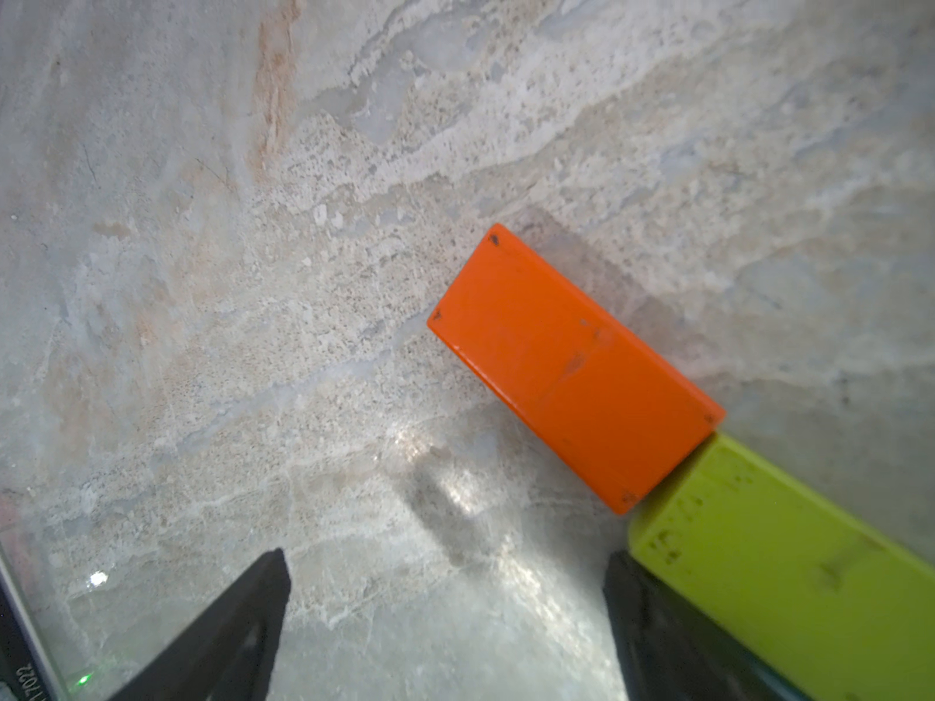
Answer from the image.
range to the yellow block near 866,626 from gripper tips:
7.7 centimetres.
